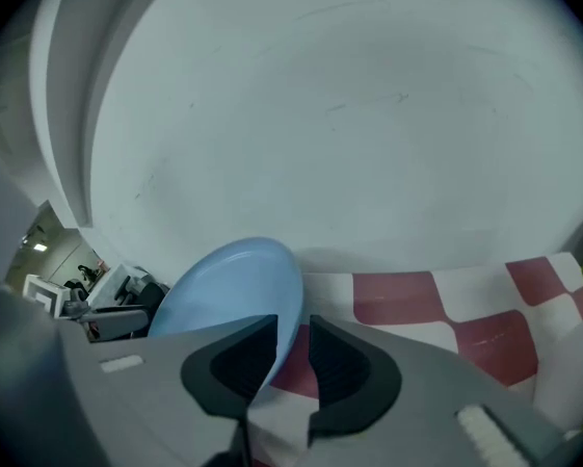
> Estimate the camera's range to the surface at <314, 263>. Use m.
approx. 0.360 m
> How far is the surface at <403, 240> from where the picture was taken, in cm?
approx. 25.4 cm
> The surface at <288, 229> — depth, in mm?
approx. 319 mm
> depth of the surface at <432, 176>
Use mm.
approx. 176 mm
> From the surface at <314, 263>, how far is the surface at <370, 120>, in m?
approx. 0.296 m
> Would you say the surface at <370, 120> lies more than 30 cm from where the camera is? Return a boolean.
false
